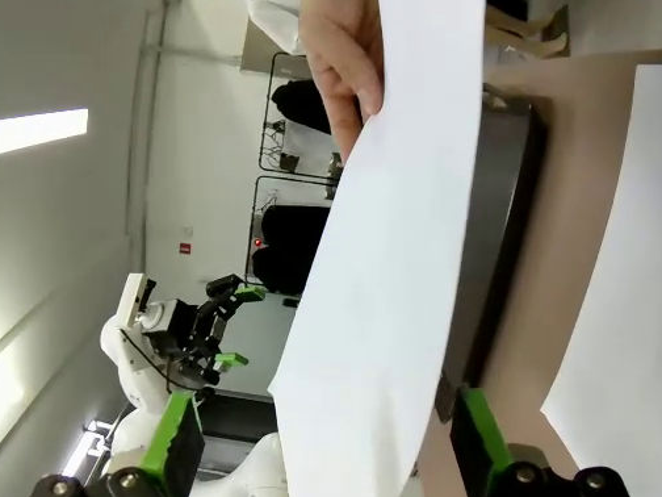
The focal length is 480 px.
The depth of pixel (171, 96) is 435 centimeters.
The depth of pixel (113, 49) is 332 centimeters.
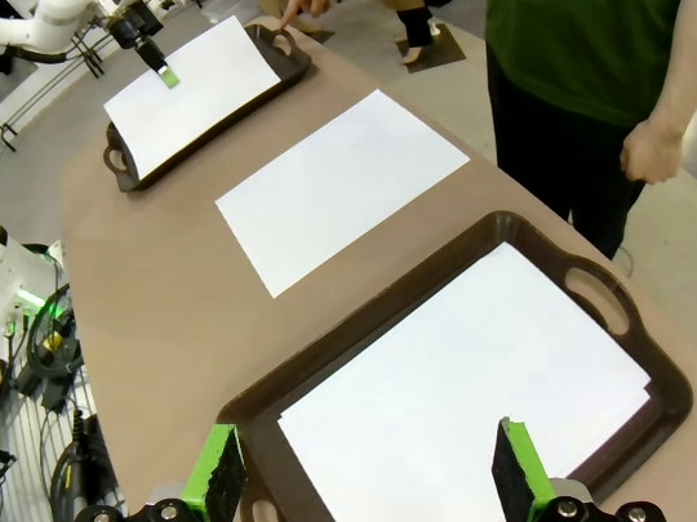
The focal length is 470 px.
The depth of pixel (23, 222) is 273 centimeters.
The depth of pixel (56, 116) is 355 centimeters.
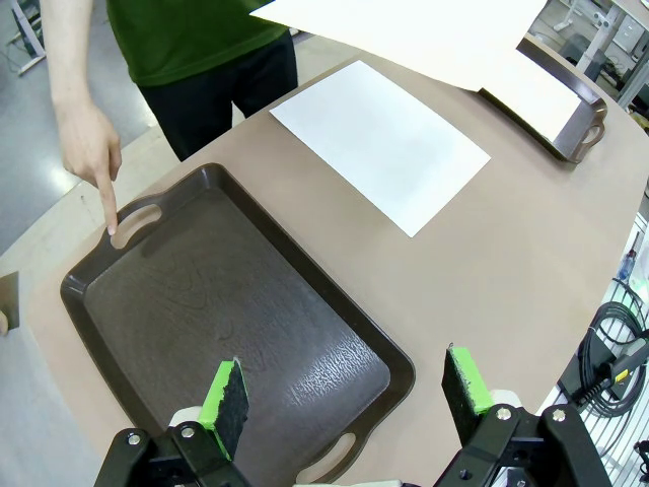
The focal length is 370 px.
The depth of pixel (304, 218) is 48 centimeters.
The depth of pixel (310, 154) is 52 centimeters.
